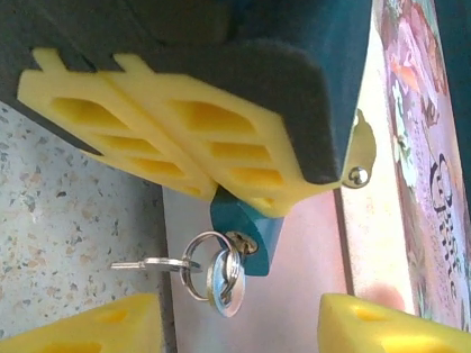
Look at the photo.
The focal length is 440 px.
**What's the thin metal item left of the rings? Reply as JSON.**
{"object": "key"}

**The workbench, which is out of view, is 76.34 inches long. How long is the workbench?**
The workbench is 76.34 inches long.

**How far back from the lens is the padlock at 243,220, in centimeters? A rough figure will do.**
9

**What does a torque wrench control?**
It controls how much turning force is applied to a fastener.

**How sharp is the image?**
The image is somewhat soft and grainy, with little fine detail.

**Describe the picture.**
Yellow gripper fingers are around a small teal lock with keys hanging from it, against a pink box with a decorated surface, beside a speckled surface.

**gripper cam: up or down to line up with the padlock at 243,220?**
up

